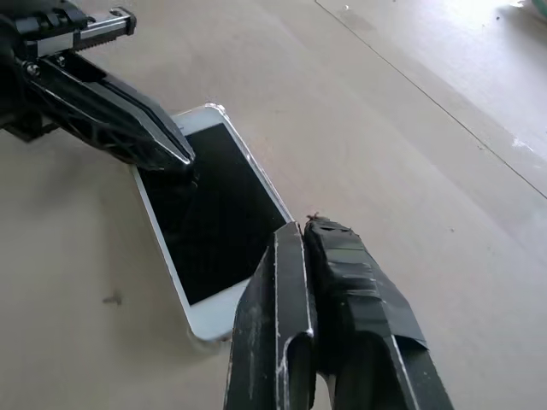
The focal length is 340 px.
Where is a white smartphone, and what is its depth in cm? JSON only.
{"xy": [214, 225], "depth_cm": 15.1}
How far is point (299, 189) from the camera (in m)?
0.16
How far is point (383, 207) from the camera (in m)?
0.16
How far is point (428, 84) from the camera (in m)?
0.22
